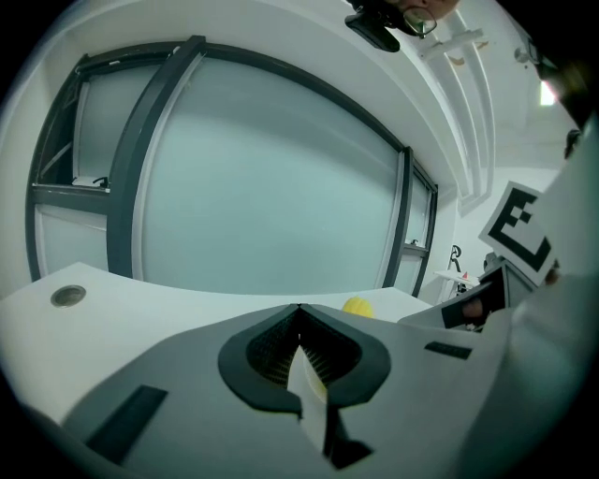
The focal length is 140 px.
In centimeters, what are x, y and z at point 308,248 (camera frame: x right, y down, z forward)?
(4.7, 5.4, 69.3)

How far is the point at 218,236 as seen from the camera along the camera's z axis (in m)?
0.515

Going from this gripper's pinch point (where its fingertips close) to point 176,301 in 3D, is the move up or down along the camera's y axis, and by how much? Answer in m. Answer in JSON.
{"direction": "down", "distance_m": 0.060}

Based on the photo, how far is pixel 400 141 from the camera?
2.789ft

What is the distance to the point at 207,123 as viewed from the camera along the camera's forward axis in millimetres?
416

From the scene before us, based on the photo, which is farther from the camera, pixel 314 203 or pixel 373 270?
pixel 373 270

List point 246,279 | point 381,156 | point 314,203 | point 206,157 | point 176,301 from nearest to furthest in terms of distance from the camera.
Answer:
point 176,301 < point 206,157 < point 246,279 < point 314,203 < point 381,156

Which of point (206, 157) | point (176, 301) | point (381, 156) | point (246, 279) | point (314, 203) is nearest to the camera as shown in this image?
point (176, 301)

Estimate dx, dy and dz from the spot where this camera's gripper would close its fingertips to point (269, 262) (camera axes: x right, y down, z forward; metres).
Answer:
(-0.141, 0.058, 0.509)

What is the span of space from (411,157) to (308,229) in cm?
108.5

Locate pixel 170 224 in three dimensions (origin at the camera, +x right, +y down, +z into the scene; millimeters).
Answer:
(-488, -48, 430)

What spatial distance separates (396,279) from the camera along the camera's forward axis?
1.152 m

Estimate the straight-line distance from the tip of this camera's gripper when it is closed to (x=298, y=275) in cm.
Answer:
59.8

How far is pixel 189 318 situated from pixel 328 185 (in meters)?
0.723

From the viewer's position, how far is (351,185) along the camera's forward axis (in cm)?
75.5

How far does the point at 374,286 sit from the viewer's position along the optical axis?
101.4 cm

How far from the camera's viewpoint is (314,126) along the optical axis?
60.6 cm

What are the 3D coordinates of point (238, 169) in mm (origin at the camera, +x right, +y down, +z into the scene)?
(-241, -270, 506)

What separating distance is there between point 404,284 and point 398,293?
127.3 centimetres

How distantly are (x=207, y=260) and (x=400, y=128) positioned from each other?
4.575 feet

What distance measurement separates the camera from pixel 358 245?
84.9cm

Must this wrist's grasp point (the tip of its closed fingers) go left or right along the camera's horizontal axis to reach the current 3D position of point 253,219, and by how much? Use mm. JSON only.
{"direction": "left", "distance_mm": 196}

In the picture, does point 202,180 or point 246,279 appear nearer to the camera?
point 202,180

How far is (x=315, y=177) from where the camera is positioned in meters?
0.653

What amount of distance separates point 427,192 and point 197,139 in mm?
2081

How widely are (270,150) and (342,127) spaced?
46.7 cm
